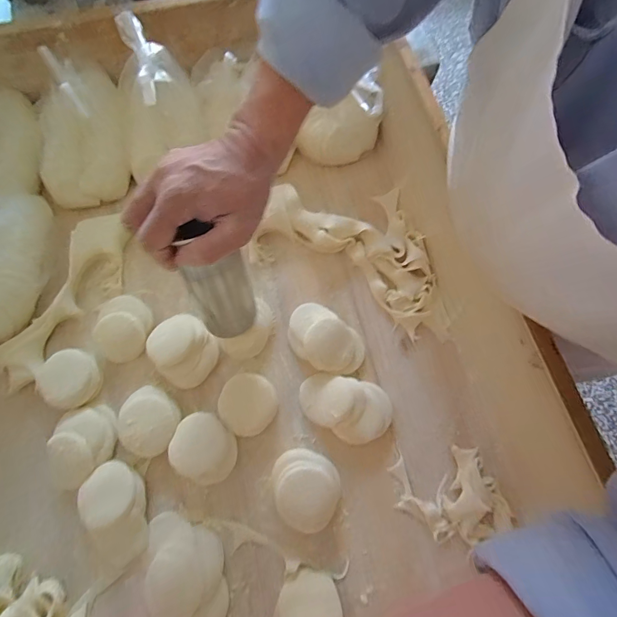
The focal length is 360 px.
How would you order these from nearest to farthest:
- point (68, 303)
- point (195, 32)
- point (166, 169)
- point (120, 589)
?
point (166, 169) < point (120, 589) < point (68, 303) < point (195, 32)

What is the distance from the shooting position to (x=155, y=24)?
1.472 ft

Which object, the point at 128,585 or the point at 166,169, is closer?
the point at 166,169

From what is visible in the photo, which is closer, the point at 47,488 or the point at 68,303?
the point at 47,488

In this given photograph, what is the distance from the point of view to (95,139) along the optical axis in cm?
44.5

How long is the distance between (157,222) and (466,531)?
1.353ft

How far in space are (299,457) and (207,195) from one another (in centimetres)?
28.2

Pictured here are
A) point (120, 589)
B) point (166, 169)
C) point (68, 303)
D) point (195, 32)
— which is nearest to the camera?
point (166, 169)

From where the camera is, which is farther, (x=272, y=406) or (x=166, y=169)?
(x=272, y=406)

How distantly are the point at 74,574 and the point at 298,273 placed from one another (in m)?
0.399

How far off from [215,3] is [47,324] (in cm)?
47.5

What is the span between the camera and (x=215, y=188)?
0.232 meters

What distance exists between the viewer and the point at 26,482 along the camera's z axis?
14.93 inches

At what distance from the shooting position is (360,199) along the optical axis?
19.86 inches

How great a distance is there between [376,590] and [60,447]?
13.84 inches

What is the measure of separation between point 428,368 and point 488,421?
84 millimetres

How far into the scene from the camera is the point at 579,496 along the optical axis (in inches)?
15.94

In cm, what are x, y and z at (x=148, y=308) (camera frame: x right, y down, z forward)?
(-20.3, -0.1, 43.7)

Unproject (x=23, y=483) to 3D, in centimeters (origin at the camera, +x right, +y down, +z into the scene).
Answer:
(-31.5, 19.1, 37.9)

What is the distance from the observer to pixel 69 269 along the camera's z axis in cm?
43.7

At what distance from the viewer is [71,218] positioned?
0.465 m

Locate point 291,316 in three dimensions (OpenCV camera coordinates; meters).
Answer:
(-0.023, 0.008, 0.446)

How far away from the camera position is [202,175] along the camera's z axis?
23.0 centimetres
